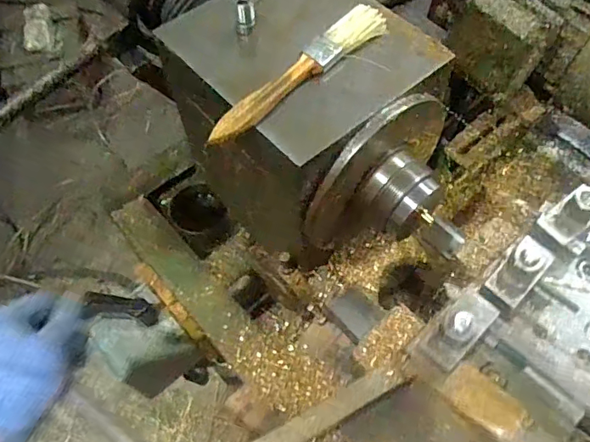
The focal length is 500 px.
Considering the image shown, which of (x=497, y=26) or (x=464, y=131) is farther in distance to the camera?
(x=464, y=131)

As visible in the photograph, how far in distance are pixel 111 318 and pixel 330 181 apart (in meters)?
0.416

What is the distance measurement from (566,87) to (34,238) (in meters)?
1.466

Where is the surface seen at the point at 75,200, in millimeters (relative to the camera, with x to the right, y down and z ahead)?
(-644, -61, 1493)

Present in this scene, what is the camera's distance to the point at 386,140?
0.356 m

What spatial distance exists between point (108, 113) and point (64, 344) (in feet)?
4.927

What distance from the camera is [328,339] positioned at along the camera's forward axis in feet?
1.779

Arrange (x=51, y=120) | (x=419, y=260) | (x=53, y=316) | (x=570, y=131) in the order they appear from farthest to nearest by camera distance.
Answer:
(x=51, y=120)
(x=570, y=131)
(x=419, y=260)
(x=53, y=316)

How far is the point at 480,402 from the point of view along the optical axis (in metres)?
0.311

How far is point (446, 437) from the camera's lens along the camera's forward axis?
35.7 centimetres

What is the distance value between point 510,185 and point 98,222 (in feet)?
3.865

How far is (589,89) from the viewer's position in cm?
50.9

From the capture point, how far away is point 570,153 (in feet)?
2.268

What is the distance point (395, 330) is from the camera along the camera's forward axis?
0.410 metres

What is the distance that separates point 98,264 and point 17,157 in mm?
458

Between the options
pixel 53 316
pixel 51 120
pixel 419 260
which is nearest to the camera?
pixel 53 316

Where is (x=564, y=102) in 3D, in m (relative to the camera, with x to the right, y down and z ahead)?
(0.305, -0.135, 0.545)

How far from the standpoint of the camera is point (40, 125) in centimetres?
164.7

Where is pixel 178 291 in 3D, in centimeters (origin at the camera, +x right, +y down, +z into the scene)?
(-13.8, 8.4, 60.4)

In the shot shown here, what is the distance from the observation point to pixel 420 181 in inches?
14.58

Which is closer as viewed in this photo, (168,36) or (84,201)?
(168,36)

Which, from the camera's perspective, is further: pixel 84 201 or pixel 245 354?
pixel 84 201
